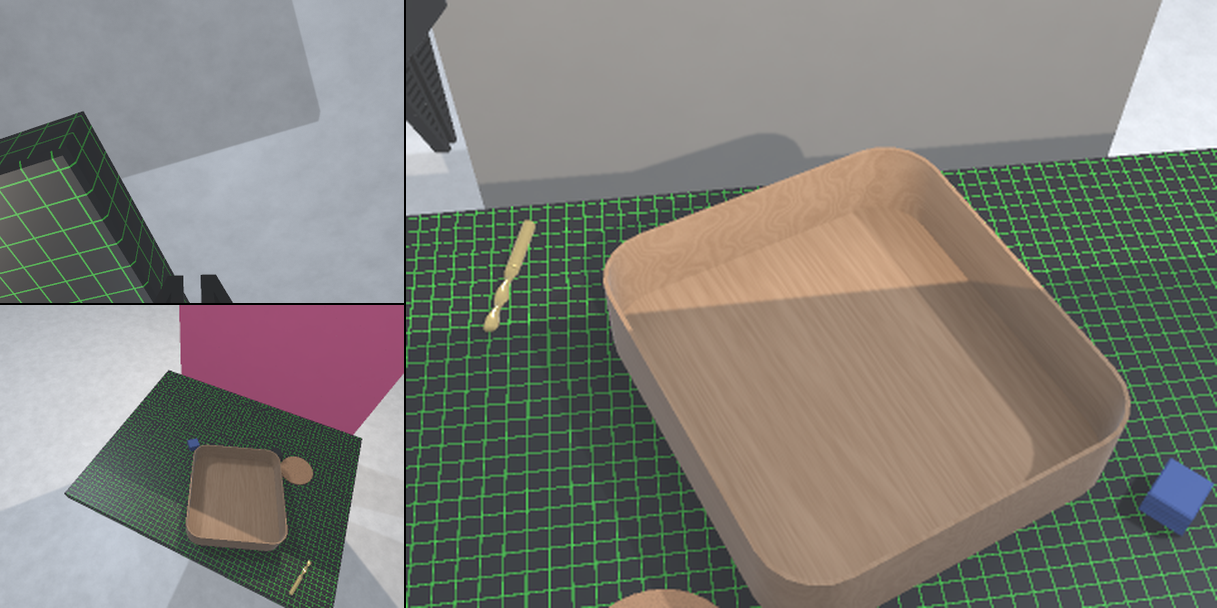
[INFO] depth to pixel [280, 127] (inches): 34.1
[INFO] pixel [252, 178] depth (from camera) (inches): 36.6
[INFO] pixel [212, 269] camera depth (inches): 42.3
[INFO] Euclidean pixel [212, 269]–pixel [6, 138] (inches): 36.9
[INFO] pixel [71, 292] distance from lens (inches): 7.7
